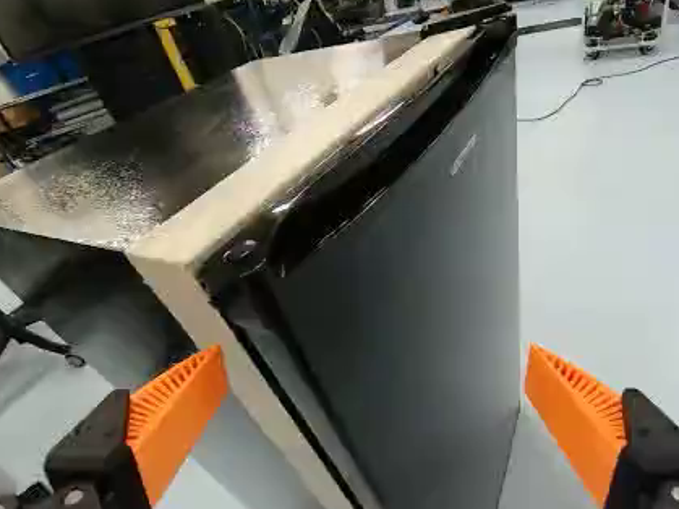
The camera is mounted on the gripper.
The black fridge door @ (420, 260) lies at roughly 28 cm from the camera.
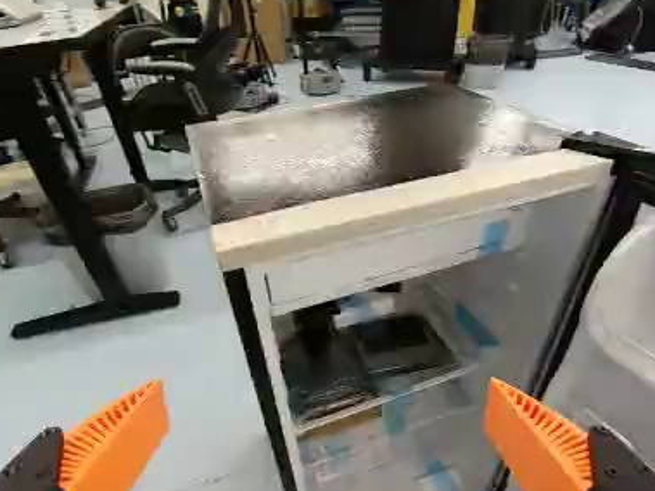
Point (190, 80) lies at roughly 156 cm from the camera.
